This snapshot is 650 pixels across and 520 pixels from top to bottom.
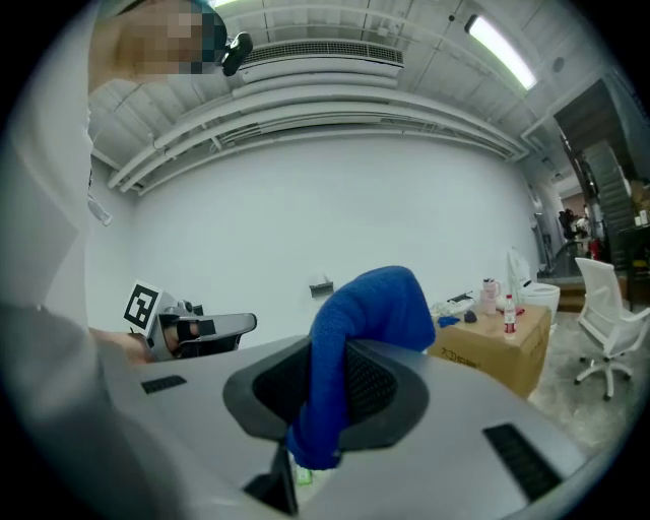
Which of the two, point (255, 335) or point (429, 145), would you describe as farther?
point (429, 145)

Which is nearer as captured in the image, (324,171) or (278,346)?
(278,346)

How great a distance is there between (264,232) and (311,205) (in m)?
0.426

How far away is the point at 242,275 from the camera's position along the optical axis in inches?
43.53

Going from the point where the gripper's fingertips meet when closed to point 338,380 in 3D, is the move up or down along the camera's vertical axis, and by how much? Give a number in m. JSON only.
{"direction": "down", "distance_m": 0.029}

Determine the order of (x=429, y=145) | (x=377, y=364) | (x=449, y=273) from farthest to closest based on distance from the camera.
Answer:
(x=429, y=145)
(x=449, y=273)
(x=377, y=364)

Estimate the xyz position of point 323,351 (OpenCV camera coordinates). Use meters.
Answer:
(-0.003, 0.060, 0.093)

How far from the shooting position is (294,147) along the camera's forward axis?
4.050 ft

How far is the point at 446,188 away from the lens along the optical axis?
1.291 metres

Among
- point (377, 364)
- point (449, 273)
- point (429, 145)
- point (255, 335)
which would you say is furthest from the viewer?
point (429, 145)

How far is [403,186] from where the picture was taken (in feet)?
4.116

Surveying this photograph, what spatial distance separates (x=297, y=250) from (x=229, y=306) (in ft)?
2.345

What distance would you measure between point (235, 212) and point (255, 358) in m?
1.387

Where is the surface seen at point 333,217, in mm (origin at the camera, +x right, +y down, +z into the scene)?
(47, -339, 1183)

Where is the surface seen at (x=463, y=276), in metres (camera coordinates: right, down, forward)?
(1.327, 0.156, 1.205)

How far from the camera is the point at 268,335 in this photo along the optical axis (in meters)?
1.072

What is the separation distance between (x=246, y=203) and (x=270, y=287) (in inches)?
28.87

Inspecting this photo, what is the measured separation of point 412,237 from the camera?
120.9 cm

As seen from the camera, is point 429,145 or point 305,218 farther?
point 429,145

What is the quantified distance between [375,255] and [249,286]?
1011 millimetres

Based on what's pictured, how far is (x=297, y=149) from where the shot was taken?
1.234 metres

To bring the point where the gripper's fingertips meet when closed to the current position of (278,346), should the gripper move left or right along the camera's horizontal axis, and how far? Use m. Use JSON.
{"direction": "left", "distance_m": 0.022}

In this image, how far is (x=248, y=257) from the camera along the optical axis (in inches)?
44.10

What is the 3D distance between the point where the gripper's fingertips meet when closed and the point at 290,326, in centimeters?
111.2

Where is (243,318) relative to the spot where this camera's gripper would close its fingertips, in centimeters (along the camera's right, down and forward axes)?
(-11.1, 2.8, 8.5)

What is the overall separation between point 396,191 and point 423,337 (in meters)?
1.430

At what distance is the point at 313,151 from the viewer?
1240 millimetres
